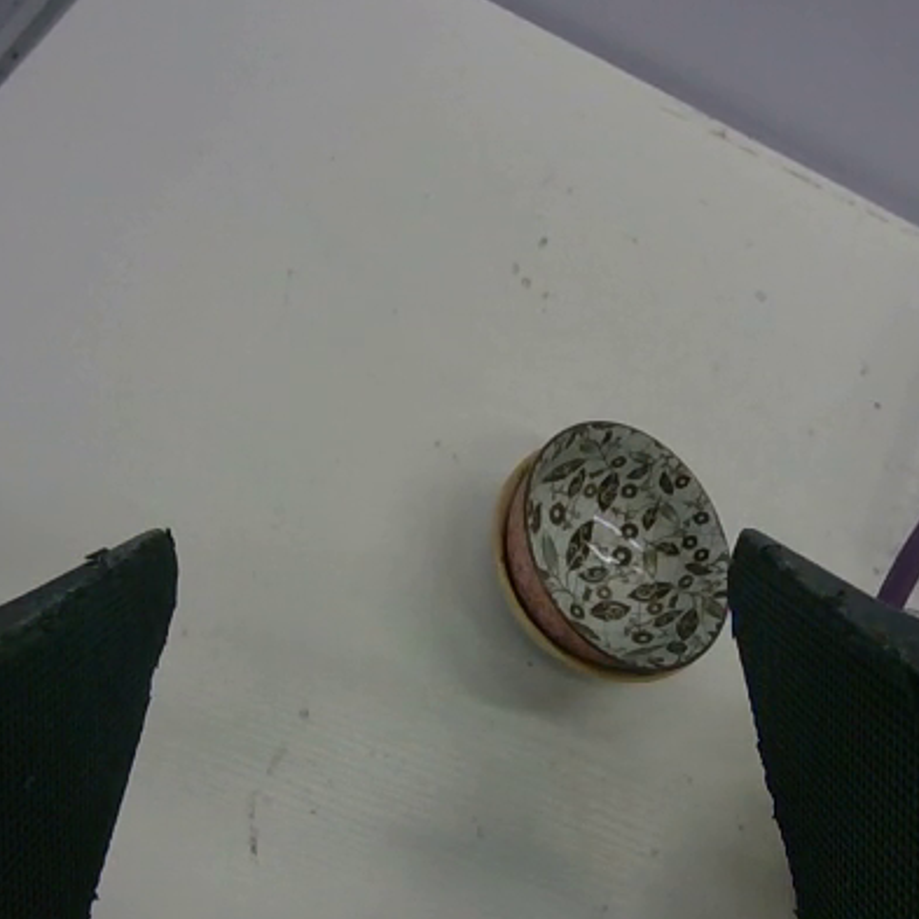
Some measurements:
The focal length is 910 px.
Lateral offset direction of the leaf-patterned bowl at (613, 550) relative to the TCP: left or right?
right
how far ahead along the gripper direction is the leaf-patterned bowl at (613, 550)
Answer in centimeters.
18.8
